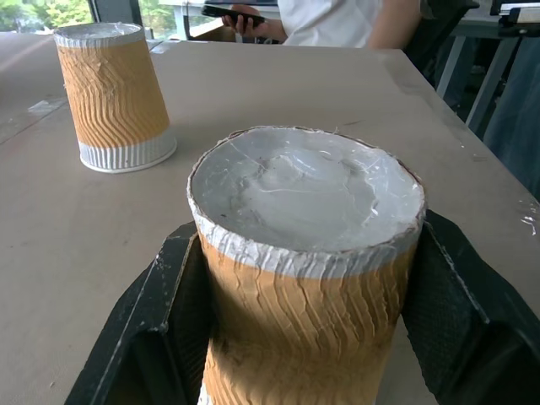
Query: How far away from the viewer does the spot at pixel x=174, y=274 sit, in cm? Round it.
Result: 7 centimeters.
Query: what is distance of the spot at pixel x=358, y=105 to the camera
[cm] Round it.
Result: 34 centimeters.
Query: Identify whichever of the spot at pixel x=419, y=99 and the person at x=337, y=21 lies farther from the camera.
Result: The person at x=337, y=21.
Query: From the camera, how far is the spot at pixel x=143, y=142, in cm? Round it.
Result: 23 centimeters.
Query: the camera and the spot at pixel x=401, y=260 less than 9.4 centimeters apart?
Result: Yes.
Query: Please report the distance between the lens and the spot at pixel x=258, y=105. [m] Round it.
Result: 0.34 meters.
